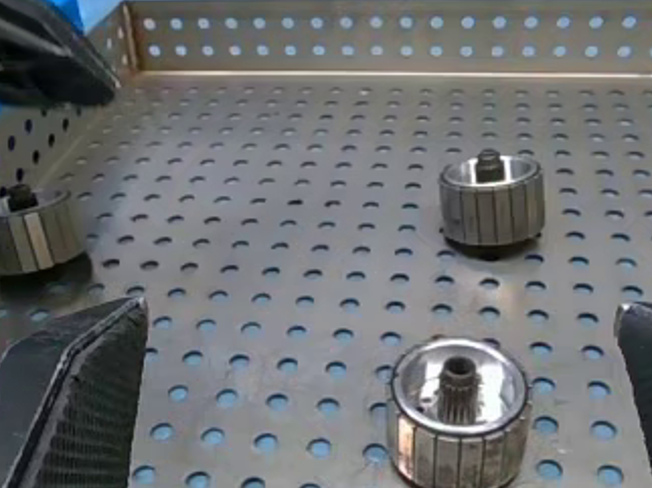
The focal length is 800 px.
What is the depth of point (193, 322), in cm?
26.1
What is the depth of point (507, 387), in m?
0.195
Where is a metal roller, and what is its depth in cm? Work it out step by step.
Pixel: (493, 193)
Edge pixels: (440, 199), (543, 199)
Apparent size = 543 - 440 = 103 px
True size ≈ 3.5 cm
Distance from the camera = focal length × true size / apparent size = 800 × 3.5 / 103 = 27.2 cm
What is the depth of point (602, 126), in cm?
34.7
